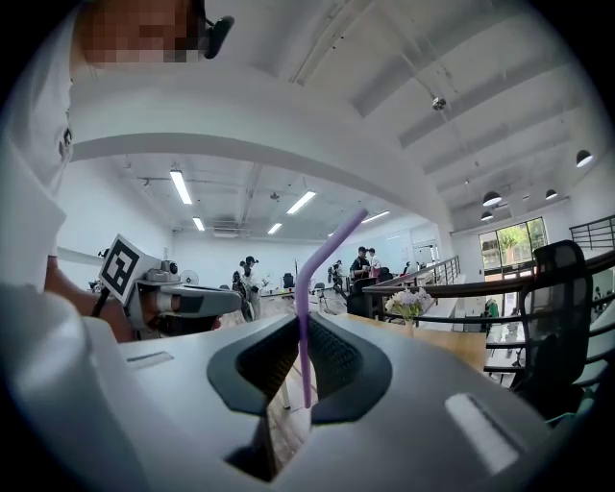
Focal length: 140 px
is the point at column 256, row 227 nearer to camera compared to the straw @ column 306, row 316 no
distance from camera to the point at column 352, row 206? 5.38m
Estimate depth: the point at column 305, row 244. 6.43m
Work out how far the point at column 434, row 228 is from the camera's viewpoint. 4.05m
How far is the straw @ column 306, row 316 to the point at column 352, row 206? 5.77m
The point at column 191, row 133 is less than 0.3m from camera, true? no
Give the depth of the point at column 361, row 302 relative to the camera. 1.40m
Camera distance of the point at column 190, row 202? 2.69m
